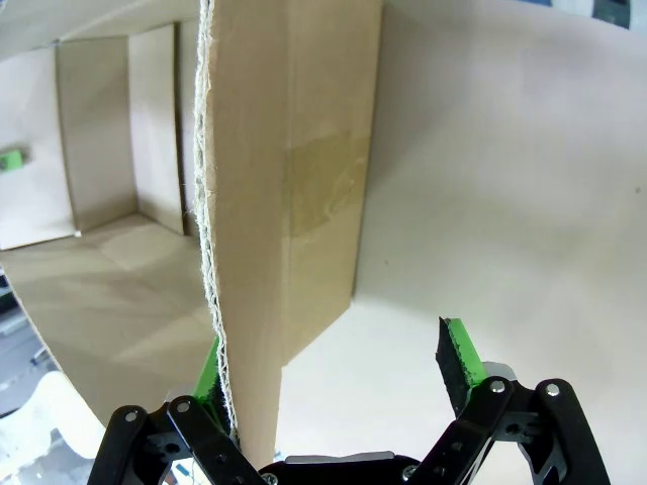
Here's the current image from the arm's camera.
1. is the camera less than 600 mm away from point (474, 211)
yes
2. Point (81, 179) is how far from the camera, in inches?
15.4 in
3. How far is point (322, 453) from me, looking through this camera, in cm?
45.8 cm
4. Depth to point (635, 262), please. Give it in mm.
180 mm
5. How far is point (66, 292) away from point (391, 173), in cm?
29.4 cm
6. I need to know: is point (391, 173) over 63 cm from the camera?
no
